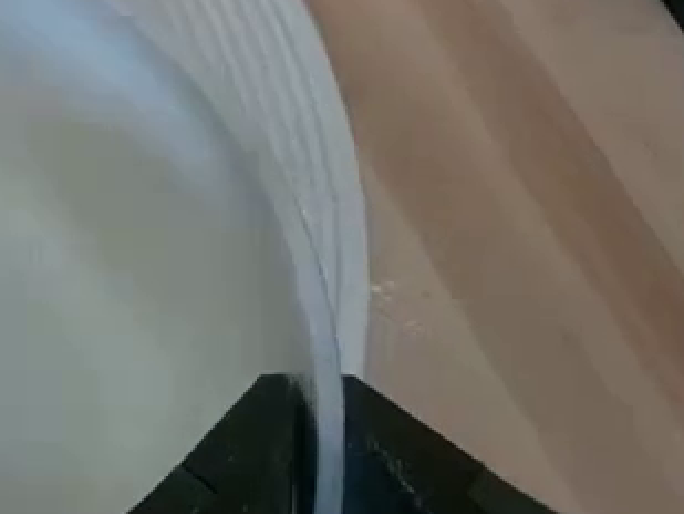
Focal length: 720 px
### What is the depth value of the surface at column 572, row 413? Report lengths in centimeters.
21.5

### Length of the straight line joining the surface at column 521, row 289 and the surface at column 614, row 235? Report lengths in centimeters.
4.1

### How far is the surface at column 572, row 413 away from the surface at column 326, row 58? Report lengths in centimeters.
12.6

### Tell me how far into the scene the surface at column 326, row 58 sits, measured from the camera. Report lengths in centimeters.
21.7

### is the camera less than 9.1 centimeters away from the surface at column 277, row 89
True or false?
false

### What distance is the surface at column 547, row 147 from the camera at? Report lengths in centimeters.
23.9

